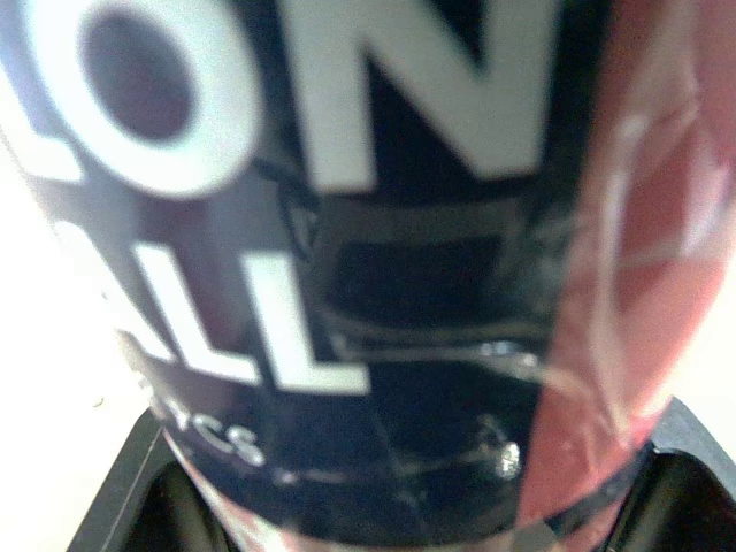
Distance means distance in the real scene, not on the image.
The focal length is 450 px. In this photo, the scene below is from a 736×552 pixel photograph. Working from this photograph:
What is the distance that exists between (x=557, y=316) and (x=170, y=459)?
0.05 m

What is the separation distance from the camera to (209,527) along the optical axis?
67 mm

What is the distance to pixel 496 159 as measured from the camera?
0.127 ft

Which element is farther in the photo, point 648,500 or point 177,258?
point 648,500

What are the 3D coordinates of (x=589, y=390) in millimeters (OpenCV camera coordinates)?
(26, 13, 53)

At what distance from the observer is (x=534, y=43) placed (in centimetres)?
3.5

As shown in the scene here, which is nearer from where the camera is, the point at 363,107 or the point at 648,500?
the point at 363,107

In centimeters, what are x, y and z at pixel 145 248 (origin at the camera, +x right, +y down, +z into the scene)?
(-2.2, -0.3, 4.4)

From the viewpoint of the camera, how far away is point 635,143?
0.140ft

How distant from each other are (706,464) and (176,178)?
0.07 metres

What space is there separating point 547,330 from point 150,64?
0.04 m

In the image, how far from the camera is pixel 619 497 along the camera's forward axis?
0.06 meters

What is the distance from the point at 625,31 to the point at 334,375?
0.04 metres

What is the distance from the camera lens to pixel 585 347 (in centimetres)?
5.1

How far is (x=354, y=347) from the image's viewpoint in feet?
0.15

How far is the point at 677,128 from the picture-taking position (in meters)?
0.04

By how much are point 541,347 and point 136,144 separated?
0.145ft

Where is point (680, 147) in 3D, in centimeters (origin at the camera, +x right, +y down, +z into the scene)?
(3.1, -1.3, 4.4)

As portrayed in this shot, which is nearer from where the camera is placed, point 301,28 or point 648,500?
point 301,28

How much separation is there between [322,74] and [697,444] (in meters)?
0.07

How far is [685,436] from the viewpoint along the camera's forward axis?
0.06 metres
